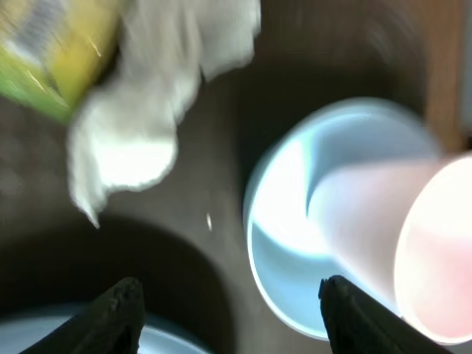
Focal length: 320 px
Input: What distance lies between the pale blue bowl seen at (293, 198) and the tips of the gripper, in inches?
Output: about 4.3 inches
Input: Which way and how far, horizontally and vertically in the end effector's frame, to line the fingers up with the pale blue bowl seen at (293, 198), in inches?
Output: right: 1.5 inches, then down: 1.0 inches
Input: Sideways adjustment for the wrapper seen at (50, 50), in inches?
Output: left: 3.0 inches
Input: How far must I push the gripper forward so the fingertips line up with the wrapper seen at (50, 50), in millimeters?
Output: about 76 millimeters
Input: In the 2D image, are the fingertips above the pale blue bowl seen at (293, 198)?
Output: no
